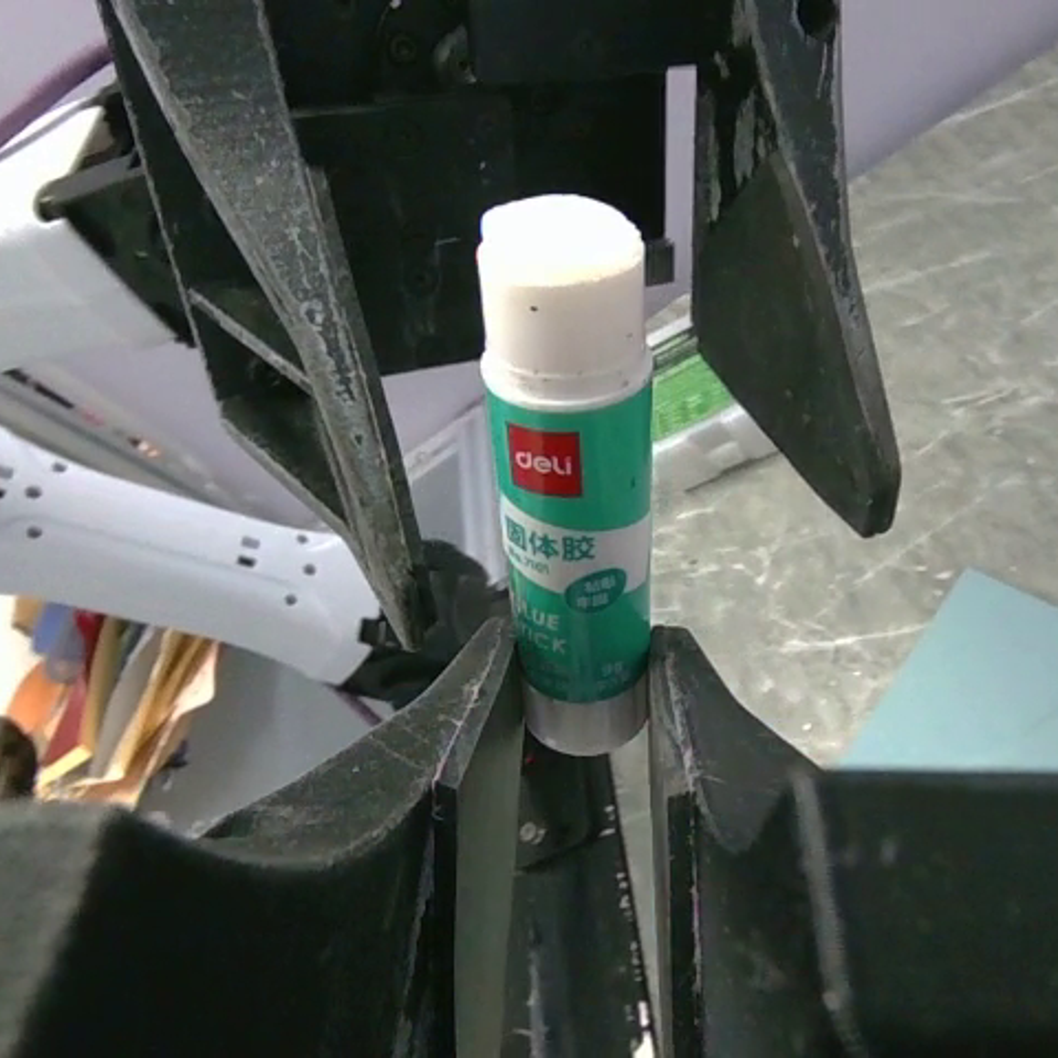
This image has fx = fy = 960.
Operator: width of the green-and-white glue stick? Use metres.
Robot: 0.018
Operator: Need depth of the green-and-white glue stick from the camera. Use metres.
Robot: 0.101
